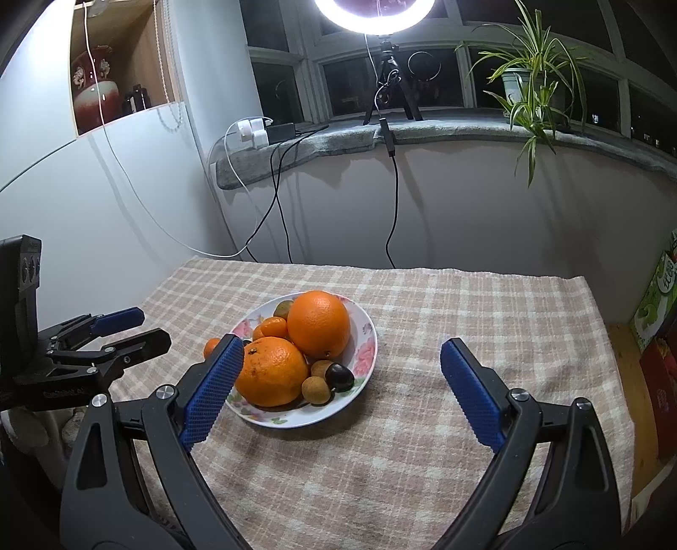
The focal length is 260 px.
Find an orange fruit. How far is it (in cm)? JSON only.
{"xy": [318, 323], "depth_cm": 23.9}
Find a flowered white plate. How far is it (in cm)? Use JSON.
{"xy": [358, 356], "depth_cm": 24.8}
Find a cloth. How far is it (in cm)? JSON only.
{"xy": [384, 474], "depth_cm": 15.9}
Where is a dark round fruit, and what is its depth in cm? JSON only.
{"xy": [339, 377], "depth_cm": 21.2}
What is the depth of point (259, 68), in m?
0.780
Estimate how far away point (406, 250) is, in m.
0.541
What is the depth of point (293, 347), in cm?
23.6
